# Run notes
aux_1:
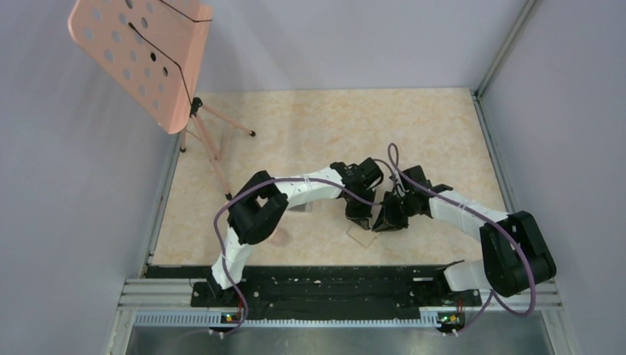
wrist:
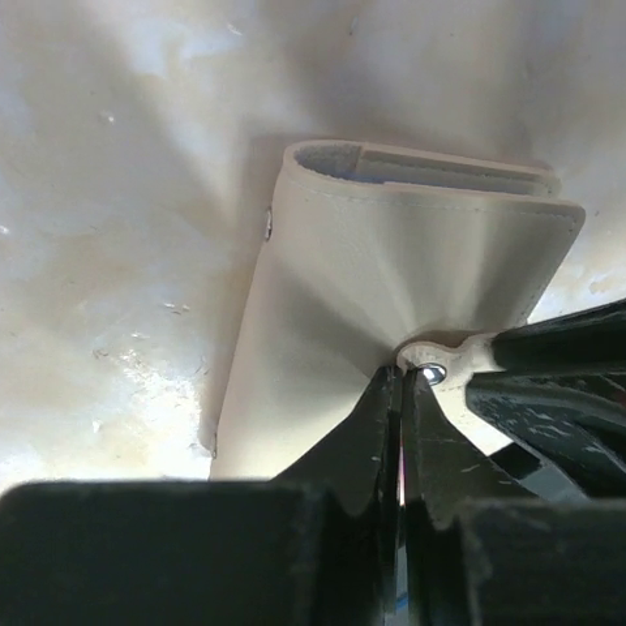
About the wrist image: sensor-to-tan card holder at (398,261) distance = 12.4 centimeters
